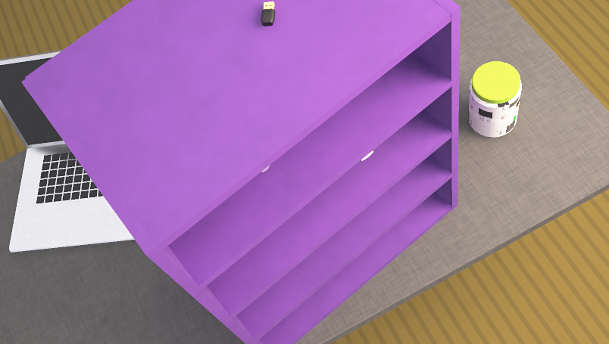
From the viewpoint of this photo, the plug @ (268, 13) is 79.6 centimetres away.
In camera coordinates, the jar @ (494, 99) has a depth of 116.8 centimetres.
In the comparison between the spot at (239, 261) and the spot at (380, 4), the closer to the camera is the spot at (380, 4).
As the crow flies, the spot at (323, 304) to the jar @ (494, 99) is 45.4 centimetres.
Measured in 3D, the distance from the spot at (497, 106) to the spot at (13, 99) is 92.8 centimetres.
